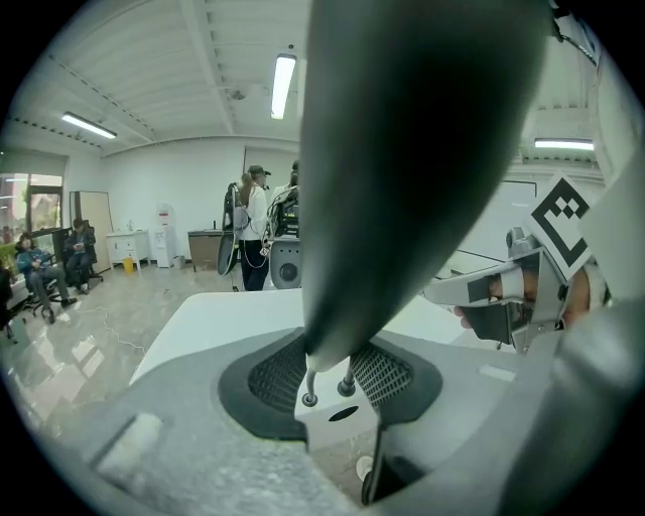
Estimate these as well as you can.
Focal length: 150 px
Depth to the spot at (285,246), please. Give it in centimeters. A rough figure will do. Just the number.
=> 124
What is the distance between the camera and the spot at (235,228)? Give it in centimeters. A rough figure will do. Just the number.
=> 134
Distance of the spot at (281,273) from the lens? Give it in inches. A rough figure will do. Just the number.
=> 49
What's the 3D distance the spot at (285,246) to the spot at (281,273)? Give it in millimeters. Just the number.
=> 233
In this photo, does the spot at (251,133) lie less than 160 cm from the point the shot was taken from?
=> Nope
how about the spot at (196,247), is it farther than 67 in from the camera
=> Yep
